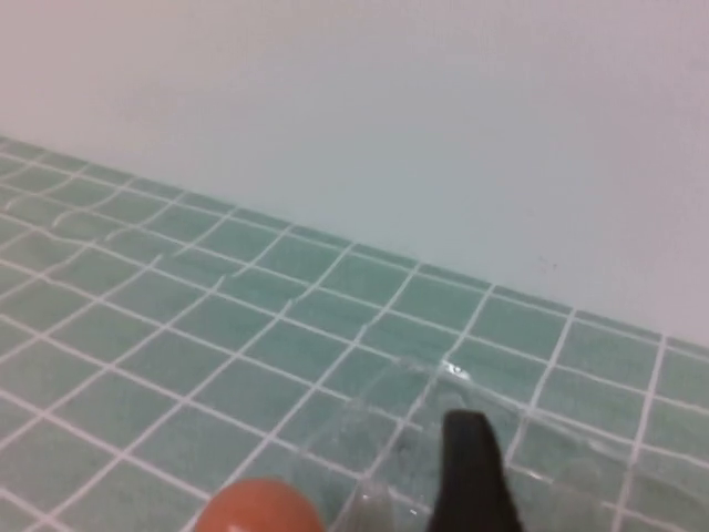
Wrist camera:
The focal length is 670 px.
(1) Distance of the egg at (260, 508) from camera < 40 cm? (yes/no)
Solution: yes
(2) how far away is the spot at (558, 295) from the egg at (260, 508)
Solution: about 23.3 cm
(3) Please tell me the depth of the spot at (635, 60) as seen from the camera.
Solution: about 29.7 cm
(4) The spot at (252, 181) — depth?
Solution: about 45.0 cm
(5) depth from camera for the spot at (558, 295)
Solution: about 38.2 cm
(6) Along the optical axis, what's the offset from the spot at (380, 380) to the spot at (504, 272)?
Solution: about 6.4 cm
